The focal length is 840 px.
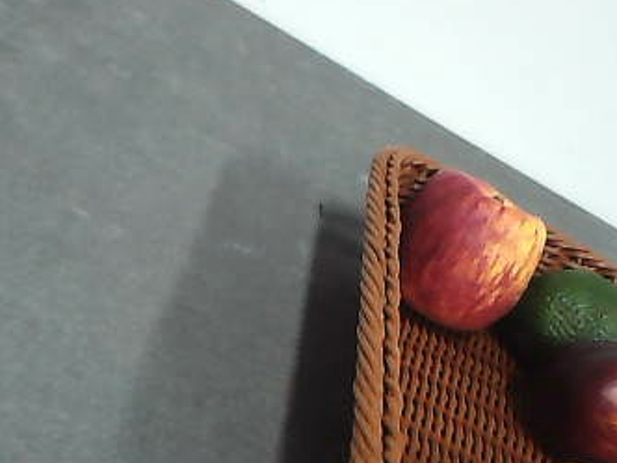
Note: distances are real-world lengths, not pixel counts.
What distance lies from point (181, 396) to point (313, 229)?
0.594 ft

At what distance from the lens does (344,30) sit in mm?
725

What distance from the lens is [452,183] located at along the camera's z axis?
16.35 inches

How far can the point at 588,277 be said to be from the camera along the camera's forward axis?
0.440 metres

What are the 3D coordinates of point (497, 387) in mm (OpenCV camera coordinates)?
(91, 76, 412)

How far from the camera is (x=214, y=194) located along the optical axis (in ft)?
1.437

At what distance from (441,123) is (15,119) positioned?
0.449 meters

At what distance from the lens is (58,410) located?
0.266 meters

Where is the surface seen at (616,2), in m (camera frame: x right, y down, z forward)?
(0.241, -0.179, 0.707)

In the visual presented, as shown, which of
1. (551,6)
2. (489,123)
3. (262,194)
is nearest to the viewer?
(262,194)

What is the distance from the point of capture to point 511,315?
43.8cm

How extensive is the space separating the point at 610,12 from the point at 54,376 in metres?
0.585

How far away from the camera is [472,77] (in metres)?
0.741

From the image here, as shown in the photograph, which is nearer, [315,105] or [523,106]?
[315,105]

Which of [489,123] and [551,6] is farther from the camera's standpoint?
[489,123]

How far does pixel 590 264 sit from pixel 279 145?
195 millimetres

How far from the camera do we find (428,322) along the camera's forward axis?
42.7 cm

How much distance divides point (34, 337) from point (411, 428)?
157 millimetres

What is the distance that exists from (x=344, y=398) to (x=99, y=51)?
10.52 inches

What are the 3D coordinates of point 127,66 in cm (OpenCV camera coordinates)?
(-10.8, -9.8, 50.7)

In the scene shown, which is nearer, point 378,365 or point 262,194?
point 378,365

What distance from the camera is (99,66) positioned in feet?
1.594

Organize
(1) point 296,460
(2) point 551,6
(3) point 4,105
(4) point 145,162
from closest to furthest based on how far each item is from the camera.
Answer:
(1) point 296,460 → (3) point 4,105 → (4) point 145,162 → (2) point 551,6
